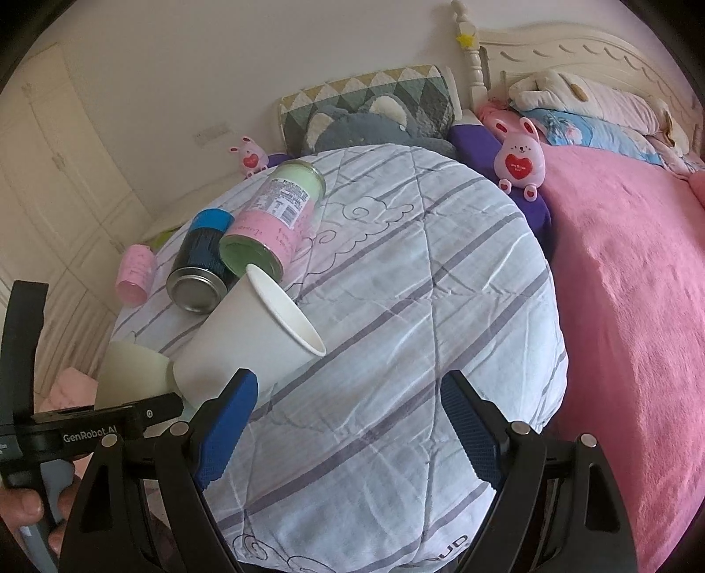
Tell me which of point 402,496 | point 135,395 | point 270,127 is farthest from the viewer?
point 270,127

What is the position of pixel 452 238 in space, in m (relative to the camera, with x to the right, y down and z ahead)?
(0.090, -0.055, 0.218)

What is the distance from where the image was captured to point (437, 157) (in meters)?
0.325

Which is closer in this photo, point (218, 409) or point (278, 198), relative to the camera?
point (218, 409)

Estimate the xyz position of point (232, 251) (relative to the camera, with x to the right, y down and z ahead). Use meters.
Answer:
(-0.102, -0.046, 0.224)

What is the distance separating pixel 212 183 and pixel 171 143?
406 millimetres

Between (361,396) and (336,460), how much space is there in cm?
4.2

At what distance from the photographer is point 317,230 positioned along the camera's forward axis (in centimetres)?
28.1

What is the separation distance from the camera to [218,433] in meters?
0.076

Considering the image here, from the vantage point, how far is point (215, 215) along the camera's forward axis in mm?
277

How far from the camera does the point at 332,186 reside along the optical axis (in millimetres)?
337

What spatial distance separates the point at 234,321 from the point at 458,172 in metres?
0.298

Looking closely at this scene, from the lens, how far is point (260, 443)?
15.4 cm

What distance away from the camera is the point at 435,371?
0.153 metres

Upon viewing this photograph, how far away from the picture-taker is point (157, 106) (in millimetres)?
970

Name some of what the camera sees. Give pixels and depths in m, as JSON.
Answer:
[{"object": "white paper cup", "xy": [247, 344], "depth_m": 0.142}, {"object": "quilt", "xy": [419, 287], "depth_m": 0.197}]

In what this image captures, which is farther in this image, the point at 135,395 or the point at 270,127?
the point at 270,127

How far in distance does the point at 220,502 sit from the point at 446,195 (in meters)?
0.338
